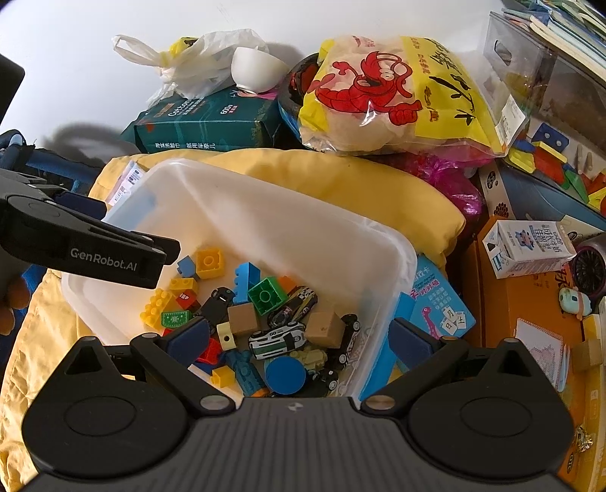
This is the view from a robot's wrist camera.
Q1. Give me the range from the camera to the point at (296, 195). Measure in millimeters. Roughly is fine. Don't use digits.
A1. two hundred thirty-one millimetres

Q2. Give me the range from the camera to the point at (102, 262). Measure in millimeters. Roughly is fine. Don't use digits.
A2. one hundred two millimetres

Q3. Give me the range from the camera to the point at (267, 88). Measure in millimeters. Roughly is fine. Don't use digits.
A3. four hundred eighteen millimetres

